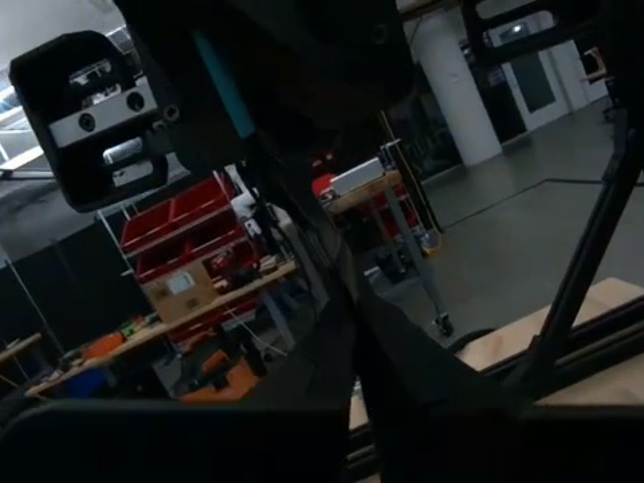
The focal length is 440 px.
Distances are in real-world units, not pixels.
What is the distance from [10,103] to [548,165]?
17.620ft

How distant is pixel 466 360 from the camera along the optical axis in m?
0.630

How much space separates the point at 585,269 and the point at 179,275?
7.705 ft

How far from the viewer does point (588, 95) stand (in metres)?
5.534

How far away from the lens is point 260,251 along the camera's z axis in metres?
2.902

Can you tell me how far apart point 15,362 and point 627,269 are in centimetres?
411.5

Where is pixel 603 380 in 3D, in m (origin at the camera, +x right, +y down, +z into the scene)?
(0.311, 0.154, 0.475)

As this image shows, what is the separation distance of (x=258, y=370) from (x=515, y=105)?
4614 millimetres

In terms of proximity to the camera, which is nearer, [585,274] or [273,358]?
[585,274]

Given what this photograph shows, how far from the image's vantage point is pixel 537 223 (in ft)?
11.466

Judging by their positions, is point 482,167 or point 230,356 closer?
point 230,356

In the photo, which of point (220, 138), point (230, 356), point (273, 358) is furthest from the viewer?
point (273, 358)

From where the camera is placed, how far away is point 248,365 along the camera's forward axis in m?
2.567

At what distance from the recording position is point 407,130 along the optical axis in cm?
519.2

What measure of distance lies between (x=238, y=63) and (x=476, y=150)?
5.534 meters

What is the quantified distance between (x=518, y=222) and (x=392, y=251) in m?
1.261

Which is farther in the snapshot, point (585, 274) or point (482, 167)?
point (482, 167)

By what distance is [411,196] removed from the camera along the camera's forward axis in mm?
3975

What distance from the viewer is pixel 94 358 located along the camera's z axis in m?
2.578

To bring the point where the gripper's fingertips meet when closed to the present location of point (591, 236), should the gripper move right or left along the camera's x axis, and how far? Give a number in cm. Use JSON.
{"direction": "right", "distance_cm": 28.5}

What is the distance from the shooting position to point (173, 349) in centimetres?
309.8

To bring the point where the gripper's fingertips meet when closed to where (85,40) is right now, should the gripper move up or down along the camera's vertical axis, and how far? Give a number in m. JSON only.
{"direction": "up", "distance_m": 0.087}

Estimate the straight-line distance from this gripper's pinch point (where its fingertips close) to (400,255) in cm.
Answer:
337.2

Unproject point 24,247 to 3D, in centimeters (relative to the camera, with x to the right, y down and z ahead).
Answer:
(-295.5, 6.0, 427.8)

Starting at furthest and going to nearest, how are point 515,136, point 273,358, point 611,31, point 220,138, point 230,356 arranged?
point 515,136 > point 273,358 > point 230,356 > point 611,31 > point 220,138

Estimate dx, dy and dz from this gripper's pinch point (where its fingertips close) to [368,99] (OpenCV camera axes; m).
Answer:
(0.002, -0.058, 0.007)

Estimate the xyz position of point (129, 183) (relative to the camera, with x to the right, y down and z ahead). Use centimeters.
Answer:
(-7.2, -2.2, 16.2)
